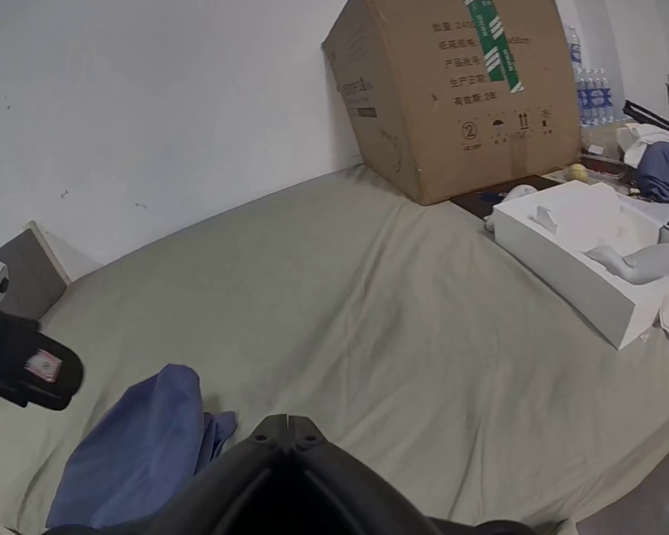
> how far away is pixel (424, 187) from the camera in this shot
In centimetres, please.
68.7 centimetres.
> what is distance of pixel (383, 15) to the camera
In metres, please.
0.502 metres.
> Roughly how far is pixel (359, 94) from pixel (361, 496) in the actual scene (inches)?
38.9 inches.
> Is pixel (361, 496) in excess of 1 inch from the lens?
Yes.
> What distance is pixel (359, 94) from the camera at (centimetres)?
86.4 centimetres.
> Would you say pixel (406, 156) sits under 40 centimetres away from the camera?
No.
